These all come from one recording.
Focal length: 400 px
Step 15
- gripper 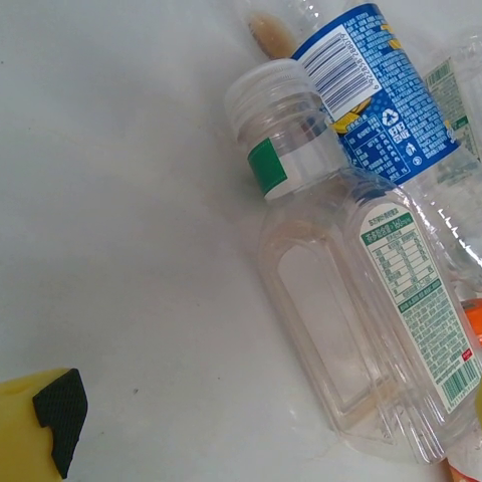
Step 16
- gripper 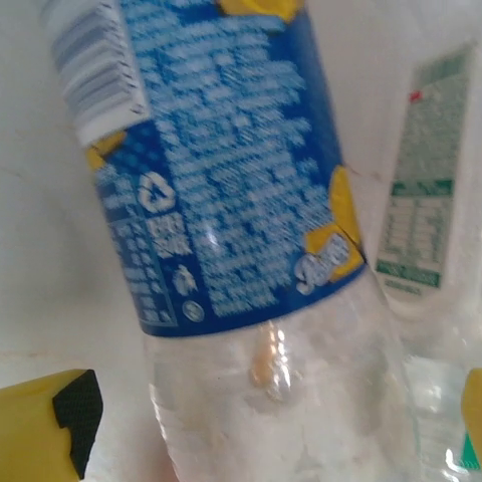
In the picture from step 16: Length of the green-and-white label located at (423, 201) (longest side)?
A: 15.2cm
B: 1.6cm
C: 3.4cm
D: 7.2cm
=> D
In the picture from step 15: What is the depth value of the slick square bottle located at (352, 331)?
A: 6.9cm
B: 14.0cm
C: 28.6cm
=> B
